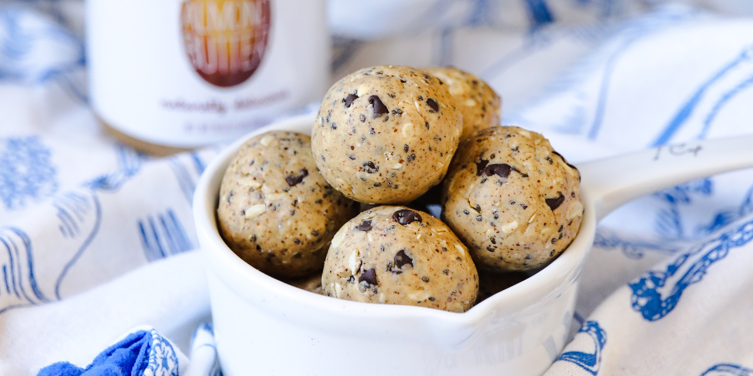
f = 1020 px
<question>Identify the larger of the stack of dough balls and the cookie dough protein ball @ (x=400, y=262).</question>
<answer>It's the stack of dough balls.</answer>
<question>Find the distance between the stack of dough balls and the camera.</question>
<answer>It's 24.9 centimeters away.</answer>
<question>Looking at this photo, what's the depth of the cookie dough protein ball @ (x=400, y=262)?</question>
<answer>I'd estimate 24.2 centimeters.</answer>
